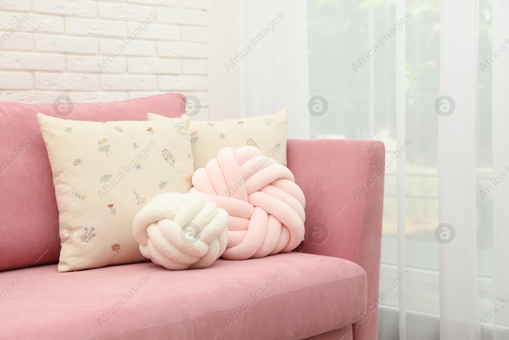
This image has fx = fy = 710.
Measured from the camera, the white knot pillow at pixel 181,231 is 1.77 meters away.
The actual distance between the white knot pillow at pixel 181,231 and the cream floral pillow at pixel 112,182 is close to 0.26 meters.
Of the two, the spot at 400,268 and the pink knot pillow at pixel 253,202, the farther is the spot at 400,268.
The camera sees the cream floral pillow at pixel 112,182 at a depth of 1.89 meters.
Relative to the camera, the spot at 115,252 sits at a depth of 1.87 meters.
